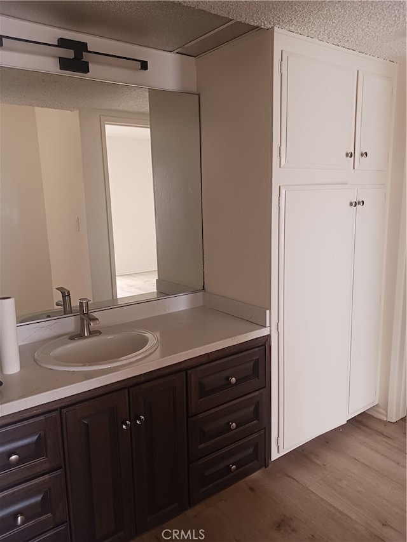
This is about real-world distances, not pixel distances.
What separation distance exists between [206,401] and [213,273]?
732 millimetres

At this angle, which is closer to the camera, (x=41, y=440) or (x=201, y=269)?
(x=41, y=440)

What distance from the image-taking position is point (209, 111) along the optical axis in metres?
2.19

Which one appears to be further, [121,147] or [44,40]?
[121,147]

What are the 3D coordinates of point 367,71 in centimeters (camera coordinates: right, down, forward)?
(85, -103, 218)

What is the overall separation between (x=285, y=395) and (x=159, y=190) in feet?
4.09

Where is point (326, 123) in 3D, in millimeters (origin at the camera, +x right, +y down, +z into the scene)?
(591, -708, 2033)

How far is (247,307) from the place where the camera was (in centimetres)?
211

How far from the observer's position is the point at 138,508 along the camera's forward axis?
1.71m

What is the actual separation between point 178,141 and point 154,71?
14.0 inches

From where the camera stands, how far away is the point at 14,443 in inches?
53.9

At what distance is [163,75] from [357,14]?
3.05 feet

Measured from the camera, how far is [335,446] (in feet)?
7.82

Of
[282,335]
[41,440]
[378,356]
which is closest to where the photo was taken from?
[41,440]

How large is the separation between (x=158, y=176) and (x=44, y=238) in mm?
687

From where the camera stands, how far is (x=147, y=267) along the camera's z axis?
2252 mm

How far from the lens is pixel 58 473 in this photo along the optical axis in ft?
4.83

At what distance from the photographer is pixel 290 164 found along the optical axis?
193 centimetres

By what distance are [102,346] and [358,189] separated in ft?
5.08

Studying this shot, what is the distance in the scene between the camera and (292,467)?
2203 millimetres

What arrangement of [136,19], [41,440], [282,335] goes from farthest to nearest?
[282,335]
[136,19]
[41,440]

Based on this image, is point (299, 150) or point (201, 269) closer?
point (299, 150)

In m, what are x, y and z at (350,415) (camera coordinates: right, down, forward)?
(0.87, 0.85, 2.50)
